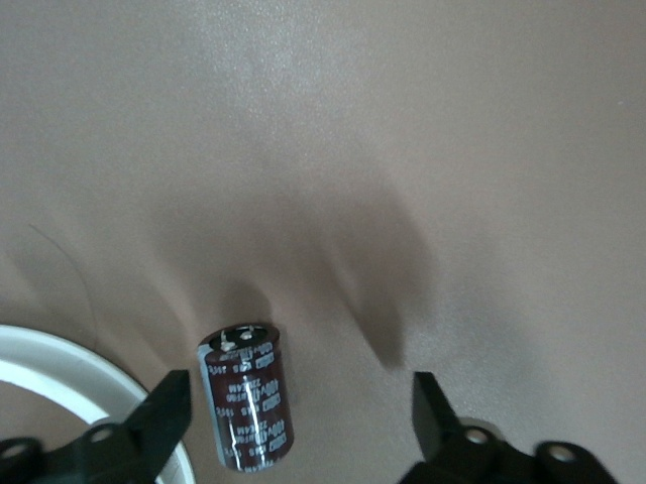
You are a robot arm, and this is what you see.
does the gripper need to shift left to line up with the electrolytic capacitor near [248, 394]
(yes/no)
yes

